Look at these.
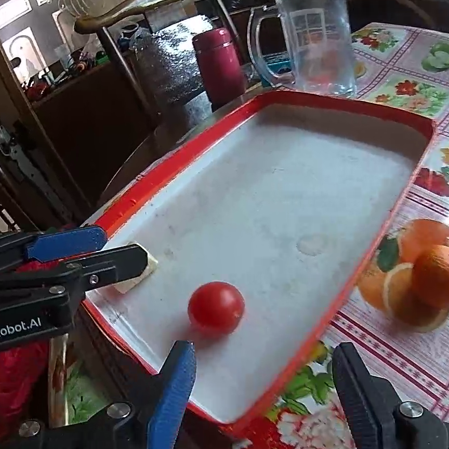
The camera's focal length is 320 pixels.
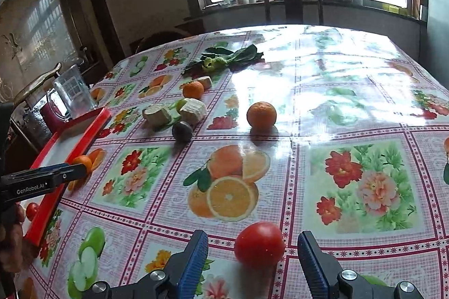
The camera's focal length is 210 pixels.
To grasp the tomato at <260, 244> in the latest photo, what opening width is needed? Probably around 1.3in.
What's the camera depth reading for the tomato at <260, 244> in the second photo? I'd say 4.9in.
